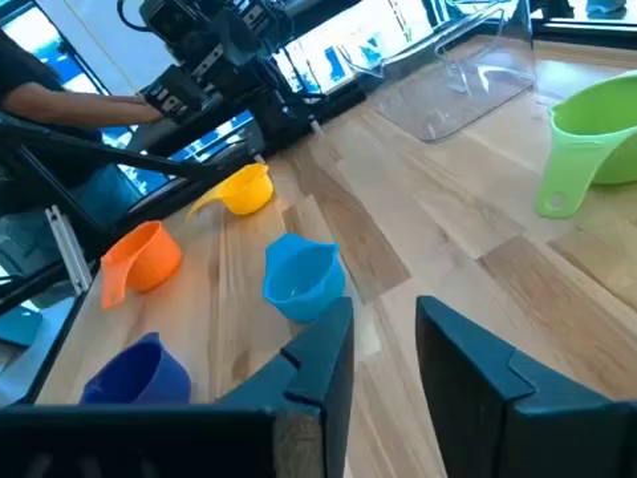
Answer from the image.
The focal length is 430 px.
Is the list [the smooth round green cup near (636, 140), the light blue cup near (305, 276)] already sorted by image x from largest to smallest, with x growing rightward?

yes

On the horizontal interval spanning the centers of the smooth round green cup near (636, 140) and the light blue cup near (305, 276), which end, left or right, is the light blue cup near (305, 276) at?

left

